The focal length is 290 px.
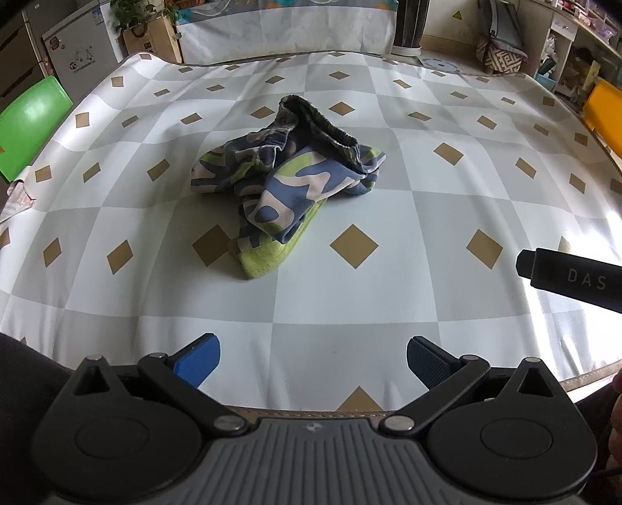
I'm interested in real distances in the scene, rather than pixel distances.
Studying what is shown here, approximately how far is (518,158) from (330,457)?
59.4 cm

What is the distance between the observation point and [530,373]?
7.5cm

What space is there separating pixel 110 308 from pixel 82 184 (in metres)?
0.31

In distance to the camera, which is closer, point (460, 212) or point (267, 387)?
point (267, 387)

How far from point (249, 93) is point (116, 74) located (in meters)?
0.46

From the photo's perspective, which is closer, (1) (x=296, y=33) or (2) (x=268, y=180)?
(2) (x=268, y=180)

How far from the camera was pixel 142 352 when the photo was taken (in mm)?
274

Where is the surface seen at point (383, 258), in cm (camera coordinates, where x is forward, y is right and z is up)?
(32.1, 8.0, 1.2)

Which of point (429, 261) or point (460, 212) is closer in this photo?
point (429, 261)

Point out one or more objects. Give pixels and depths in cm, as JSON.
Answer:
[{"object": "checked counter", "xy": [389, 295], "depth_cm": 29.7}]

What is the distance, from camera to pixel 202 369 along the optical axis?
0.388 feet

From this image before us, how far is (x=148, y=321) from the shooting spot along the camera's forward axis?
29.4 cm

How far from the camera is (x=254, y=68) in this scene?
2.404 feet

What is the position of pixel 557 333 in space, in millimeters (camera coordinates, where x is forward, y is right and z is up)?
(257, 303, -80)

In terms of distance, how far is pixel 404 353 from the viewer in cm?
26.6

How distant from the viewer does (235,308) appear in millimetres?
297

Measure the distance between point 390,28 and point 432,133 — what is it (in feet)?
4.39

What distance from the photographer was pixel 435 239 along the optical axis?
33.1cm
